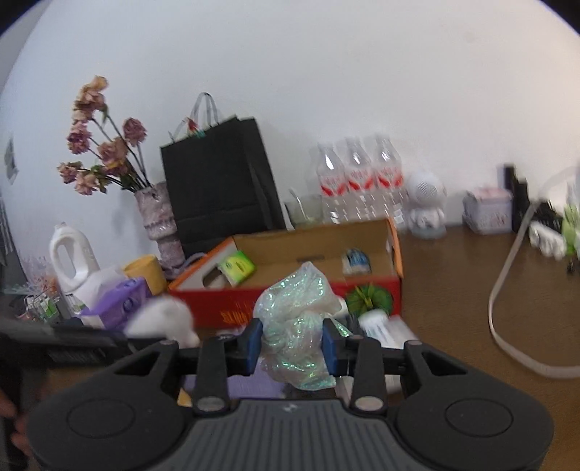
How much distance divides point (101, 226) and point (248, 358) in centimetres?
119.1

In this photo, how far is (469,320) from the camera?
275 mm

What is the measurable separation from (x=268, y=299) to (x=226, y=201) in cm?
50.4

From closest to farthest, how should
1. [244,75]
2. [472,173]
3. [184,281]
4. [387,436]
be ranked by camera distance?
[387,436], [184,281], [472,173], [244,75]

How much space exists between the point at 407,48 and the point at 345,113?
24.4cm

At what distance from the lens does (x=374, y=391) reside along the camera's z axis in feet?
0.20

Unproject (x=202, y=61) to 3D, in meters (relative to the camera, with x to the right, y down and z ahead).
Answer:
(-0.265, -0.588, 0.598)

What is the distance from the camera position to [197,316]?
37.9 cm

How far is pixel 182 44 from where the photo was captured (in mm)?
587

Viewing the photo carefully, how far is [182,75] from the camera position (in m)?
0.63

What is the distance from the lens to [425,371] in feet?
0.22

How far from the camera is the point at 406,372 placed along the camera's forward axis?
0.08 m

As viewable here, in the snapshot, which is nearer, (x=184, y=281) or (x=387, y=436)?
(x=387, y=436)

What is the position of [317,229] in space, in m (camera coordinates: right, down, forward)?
(0.046, -0.060, 0.514)

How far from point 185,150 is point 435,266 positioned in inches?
23.69

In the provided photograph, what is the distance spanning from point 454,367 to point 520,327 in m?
0.28

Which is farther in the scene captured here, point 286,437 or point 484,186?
point 484,186

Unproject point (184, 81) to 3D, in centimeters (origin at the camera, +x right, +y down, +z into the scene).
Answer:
(-32.7, -54.4, 63.4)

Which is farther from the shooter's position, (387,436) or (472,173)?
(472,173)

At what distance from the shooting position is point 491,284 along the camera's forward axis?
0.32 metres

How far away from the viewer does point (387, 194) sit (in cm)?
54.1

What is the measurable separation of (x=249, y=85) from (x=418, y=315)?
658 millimetres

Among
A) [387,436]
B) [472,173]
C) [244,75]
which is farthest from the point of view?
[244,75]
